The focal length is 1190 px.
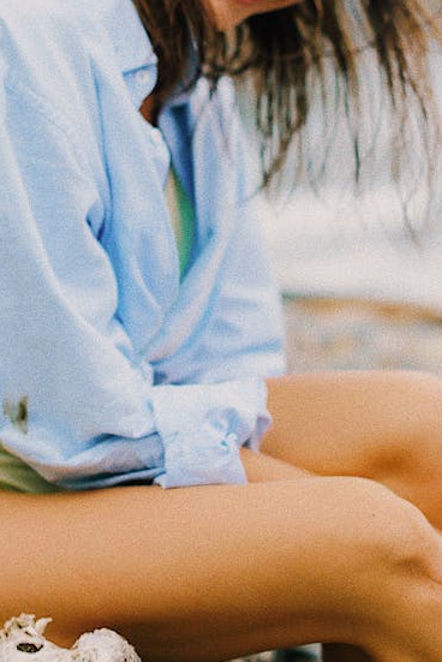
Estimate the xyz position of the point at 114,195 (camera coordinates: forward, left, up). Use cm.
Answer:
(148, 13, 17)

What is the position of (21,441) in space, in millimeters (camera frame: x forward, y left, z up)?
(1359, 226, -124)

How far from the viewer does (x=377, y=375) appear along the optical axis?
1.80 m

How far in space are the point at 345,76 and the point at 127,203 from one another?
0.73 metres

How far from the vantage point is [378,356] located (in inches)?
190

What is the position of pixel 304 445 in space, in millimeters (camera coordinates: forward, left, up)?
(1741, -121, -165)

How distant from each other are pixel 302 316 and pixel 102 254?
14.2ft

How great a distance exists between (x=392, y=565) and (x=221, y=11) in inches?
34.3

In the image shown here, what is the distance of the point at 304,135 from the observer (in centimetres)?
207

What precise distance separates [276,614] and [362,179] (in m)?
1.04

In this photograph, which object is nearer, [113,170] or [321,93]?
[113,170]

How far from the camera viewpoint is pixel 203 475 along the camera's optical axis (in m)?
1.39

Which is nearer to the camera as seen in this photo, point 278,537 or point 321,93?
point 278,537

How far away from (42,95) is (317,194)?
83 centimetres

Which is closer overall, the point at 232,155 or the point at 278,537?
the point at 278,537

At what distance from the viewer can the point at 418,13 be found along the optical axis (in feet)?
6.59

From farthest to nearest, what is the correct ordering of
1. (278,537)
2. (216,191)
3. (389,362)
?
1. (389,362)
2. (216,191)
3. (278,537)

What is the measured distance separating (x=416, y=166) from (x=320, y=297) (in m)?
4.15

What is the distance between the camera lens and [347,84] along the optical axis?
2.06 m

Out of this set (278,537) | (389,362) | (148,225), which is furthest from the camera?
(389,362)

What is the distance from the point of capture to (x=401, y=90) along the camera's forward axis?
2.03 m

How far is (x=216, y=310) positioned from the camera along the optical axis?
1.89 m

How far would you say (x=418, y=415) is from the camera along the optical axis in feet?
5.58
